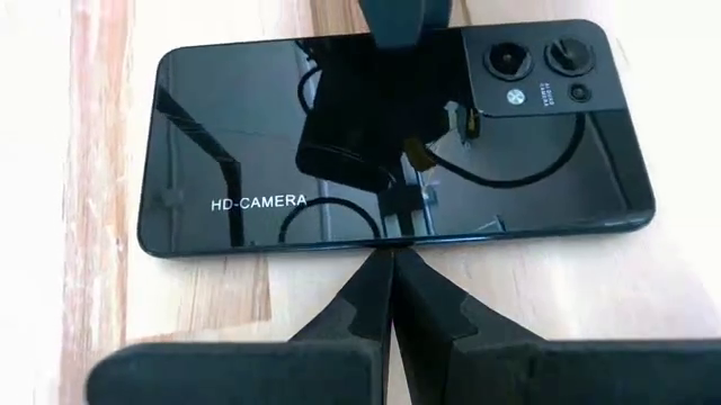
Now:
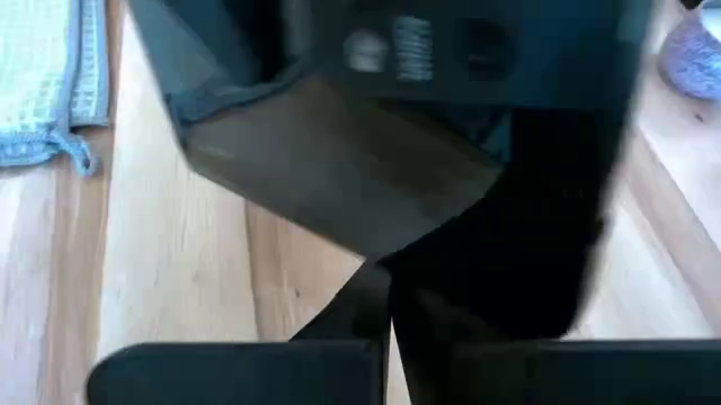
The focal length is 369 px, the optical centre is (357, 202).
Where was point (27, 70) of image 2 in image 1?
out of view
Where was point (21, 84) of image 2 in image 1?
out of view
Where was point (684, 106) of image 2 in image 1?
out of view
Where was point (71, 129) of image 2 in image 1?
out of view
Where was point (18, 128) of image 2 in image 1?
out of view
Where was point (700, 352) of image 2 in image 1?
on the gripper
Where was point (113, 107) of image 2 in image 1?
out of view
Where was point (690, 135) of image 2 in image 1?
out of view
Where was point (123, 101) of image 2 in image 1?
out of view
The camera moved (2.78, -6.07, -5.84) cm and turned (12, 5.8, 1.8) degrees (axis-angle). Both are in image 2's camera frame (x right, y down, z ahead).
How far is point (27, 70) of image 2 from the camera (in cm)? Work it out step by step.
Same point in image 1: out of view, so can't triangulate
Estimated depth ≈ 22.2 cm
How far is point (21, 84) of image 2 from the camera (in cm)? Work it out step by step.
Same point in image 1: out of view, so can't triangulate
Estimated depth ≈ 21.5 cm
